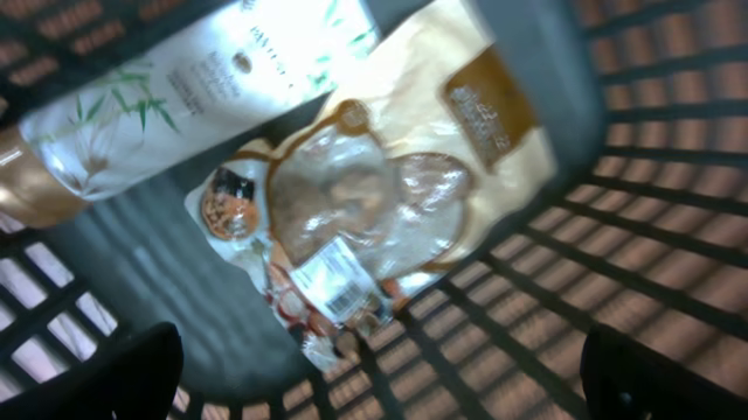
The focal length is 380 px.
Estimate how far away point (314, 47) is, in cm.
20.8
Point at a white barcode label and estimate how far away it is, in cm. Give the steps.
Position in the image: (333, 281)
Opposite edges: (311, 302), (358, 264)
Apparent size = √((358 − 311)² + (302 − 264)²) = 60 px
Physical size ≈ 3.7 cm
Distance = focal length × physical size ÷ apparent size = 380 × 3.7 ÷ 60 = 23.4 cm
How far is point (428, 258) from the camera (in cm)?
25.4
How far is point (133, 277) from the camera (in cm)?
22.4
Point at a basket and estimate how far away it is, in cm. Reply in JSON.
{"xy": [620, 254], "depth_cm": 21.6}
